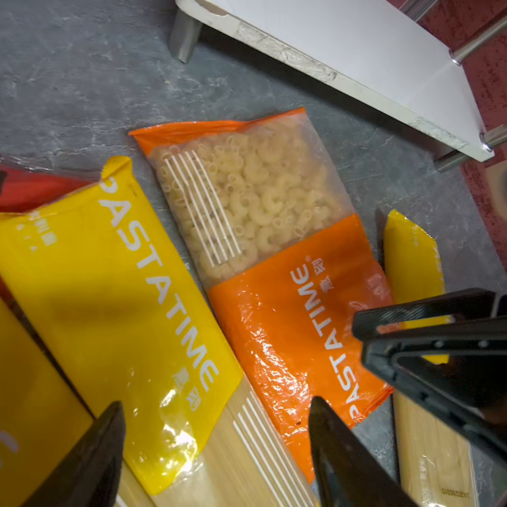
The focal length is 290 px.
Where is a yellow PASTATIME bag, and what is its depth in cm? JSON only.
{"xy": [91, 268], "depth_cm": 14.3}
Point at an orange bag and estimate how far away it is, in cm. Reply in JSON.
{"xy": [289, 286], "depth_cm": 22.6}
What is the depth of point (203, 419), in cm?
15.5
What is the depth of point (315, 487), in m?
0.21
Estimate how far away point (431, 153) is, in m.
0.49
